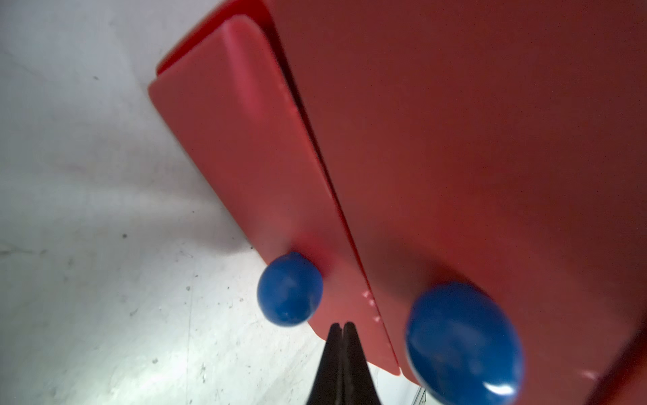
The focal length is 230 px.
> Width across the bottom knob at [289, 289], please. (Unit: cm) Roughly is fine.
3
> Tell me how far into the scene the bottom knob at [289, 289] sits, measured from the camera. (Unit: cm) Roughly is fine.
10
